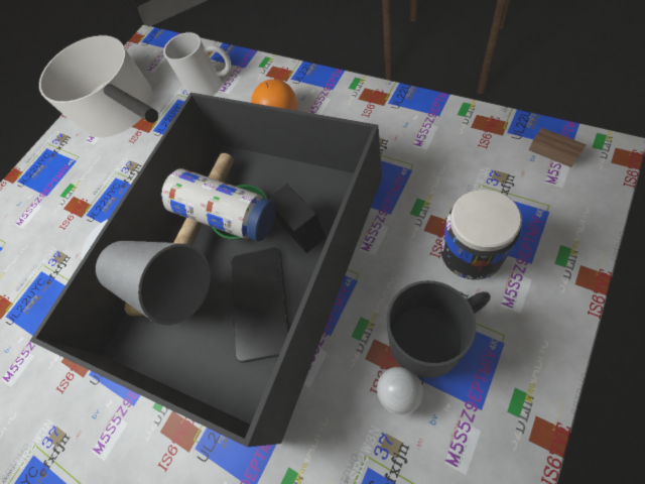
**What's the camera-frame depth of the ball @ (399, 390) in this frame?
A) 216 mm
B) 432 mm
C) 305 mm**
B

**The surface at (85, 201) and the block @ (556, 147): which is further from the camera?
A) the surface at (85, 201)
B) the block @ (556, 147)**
A

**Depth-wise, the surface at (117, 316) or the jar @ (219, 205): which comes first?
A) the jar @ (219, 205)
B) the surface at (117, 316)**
A

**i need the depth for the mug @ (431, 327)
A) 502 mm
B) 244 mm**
A

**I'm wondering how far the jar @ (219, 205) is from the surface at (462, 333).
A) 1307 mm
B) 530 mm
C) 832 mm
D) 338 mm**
D

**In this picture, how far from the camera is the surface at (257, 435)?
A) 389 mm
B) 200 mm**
A

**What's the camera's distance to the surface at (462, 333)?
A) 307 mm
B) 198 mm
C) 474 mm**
C

